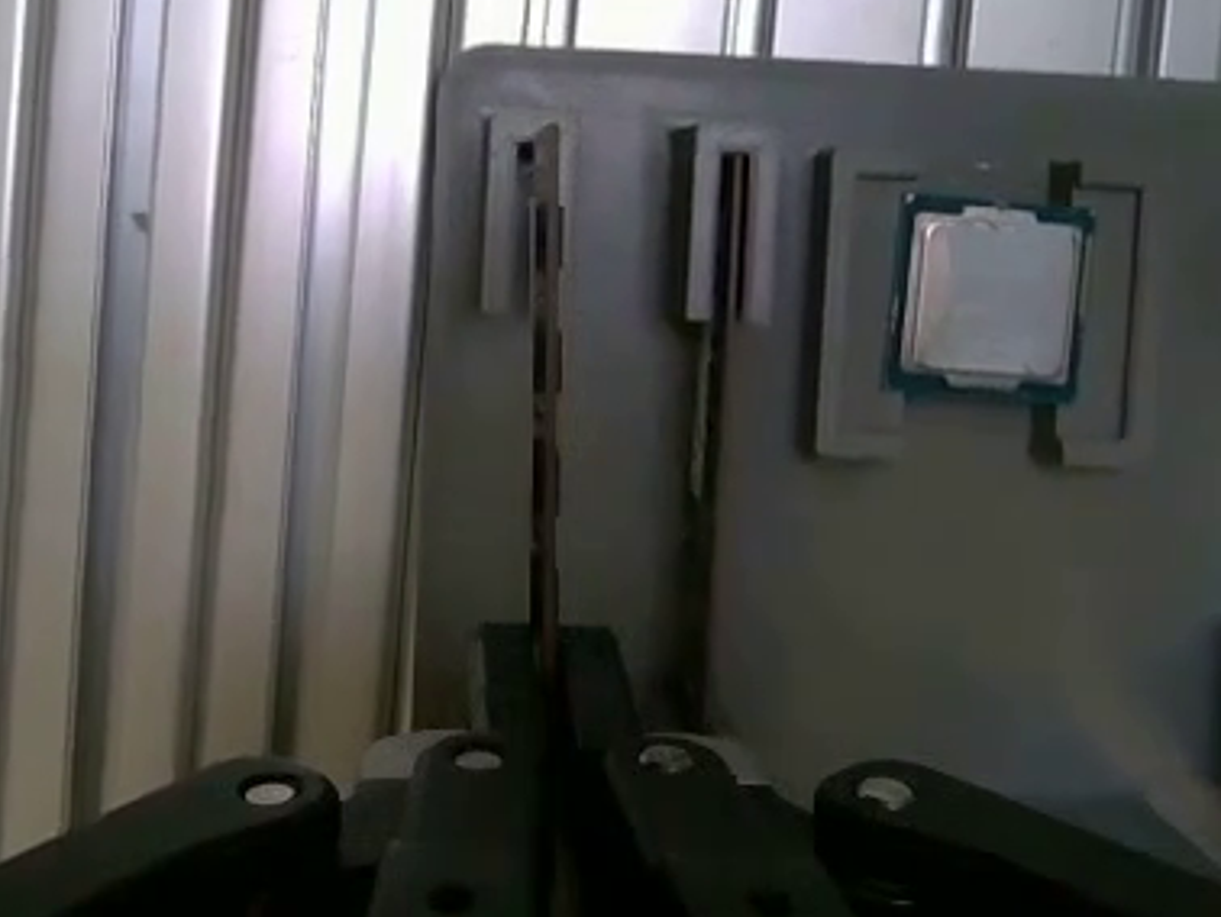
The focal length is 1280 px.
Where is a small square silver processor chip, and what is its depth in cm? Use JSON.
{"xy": [993, 272], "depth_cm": 23.4}
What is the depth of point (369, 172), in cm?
24.9
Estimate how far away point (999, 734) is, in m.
0.25
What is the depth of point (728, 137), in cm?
22.2
